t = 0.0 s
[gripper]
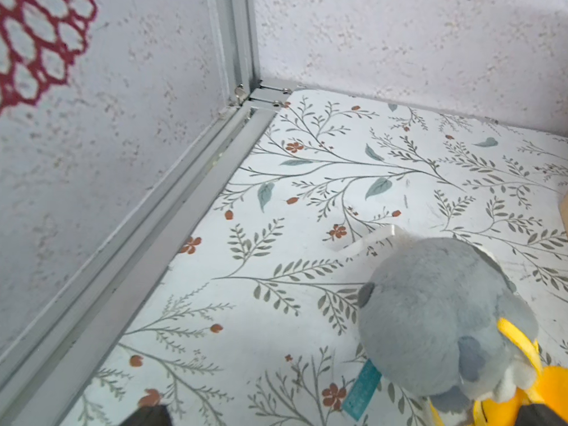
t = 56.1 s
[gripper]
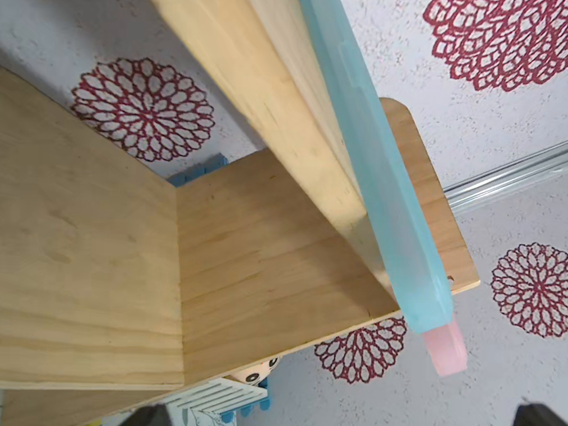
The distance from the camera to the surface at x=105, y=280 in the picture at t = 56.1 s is 328 mm.
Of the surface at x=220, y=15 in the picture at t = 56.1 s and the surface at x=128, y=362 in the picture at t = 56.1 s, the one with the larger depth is the surface at x=128, y=362 in the picture at t = 56.1 s.
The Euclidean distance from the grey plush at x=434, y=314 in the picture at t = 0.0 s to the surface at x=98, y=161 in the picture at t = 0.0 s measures 270 mm.
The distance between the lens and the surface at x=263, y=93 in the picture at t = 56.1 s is 98 mm.
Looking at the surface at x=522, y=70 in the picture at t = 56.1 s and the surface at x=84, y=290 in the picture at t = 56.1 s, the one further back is the surface at x=522, y=70 in the picture at t = 56.1 s.
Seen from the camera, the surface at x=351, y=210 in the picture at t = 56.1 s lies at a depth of 147 mm.
